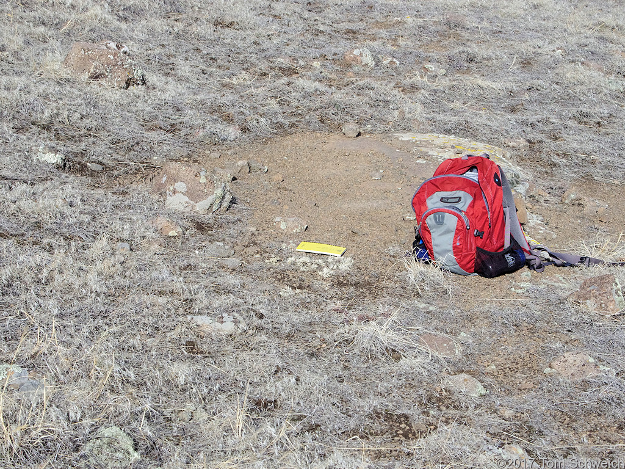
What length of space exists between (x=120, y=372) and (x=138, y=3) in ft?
23.3

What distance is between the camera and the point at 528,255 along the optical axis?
136 inches

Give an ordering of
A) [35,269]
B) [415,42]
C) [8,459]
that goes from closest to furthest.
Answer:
[8,459] → [35,269] → [415,42]

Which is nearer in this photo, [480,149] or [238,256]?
[238,256]

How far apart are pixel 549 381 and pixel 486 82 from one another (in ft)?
17.3

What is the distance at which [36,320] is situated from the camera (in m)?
2.46

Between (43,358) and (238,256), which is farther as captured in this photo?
(238,256)

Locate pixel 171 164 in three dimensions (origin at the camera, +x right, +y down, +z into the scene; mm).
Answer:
(-1037, -513, 3895)

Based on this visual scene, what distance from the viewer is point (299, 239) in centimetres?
366

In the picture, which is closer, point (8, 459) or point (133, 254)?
point (8, 459)

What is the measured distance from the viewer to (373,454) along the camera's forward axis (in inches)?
80.6

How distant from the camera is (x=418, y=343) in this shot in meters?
2.65

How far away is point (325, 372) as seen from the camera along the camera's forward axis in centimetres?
243

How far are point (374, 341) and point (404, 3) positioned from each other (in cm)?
913

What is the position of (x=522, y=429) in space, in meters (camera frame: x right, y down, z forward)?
(0.86, 0.80, 2.18)

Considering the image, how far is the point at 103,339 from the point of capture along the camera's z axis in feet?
7.82

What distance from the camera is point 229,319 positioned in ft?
8.76

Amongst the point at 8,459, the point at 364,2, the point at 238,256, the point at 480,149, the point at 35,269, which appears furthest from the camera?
the point at 364,2

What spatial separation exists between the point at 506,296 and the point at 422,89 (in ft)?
13.5

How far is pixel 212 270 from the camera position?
10.2ft

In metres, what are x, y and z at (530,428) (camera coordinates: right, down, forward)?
(0.90, 0.80, 2.19)

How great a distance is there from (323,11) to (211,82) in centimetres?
410

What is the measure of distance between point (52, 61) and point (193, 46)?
2.02 meters
